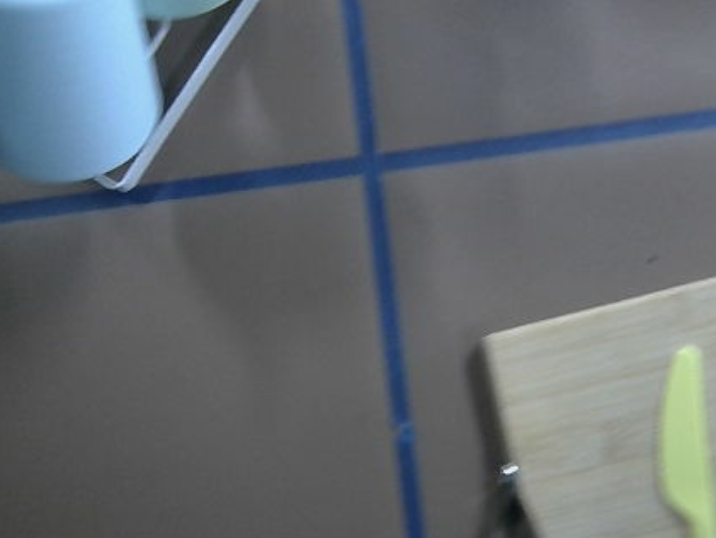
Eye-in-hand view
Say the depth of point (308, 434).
The depth is 39.5 centimetres.

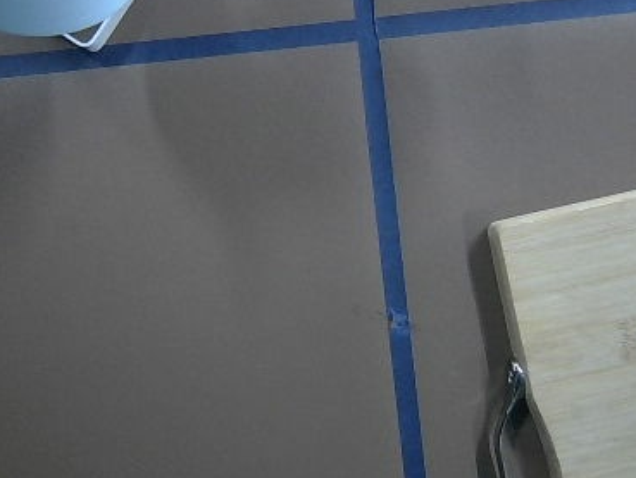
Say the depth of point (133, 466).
The depth is 36.5 centimetres.

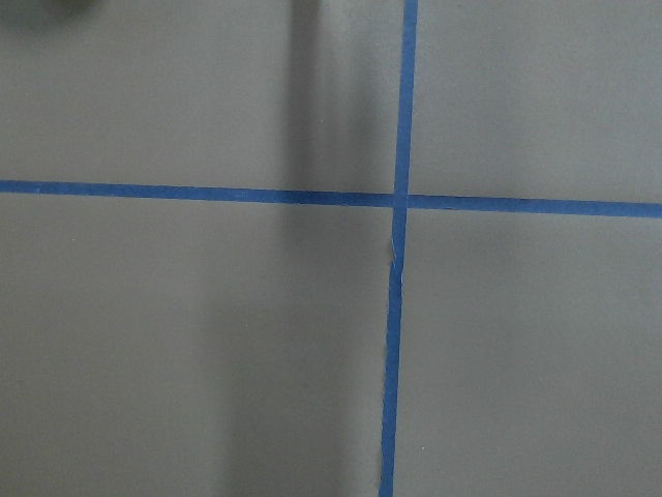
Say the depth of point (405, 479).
The depth is 34.0 centimetres.

